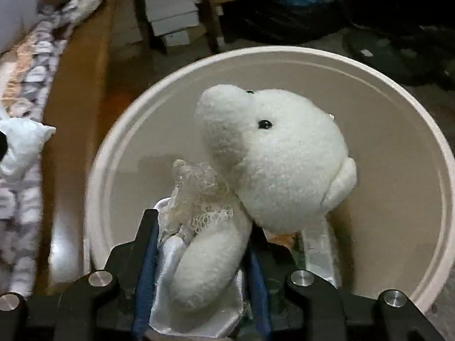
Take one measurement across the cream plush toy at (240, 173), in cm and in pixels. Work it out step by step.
Physical size: about 7.0 cm
Opposite edges: (166, 226), (327, 113)
Size in the image = sqrt((327 - 166)^2 + (226 - 113)^2) = 197 px
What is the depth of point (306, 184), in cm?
8.8
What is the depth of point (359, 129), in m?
0.27
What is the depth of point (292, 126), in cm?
9.4
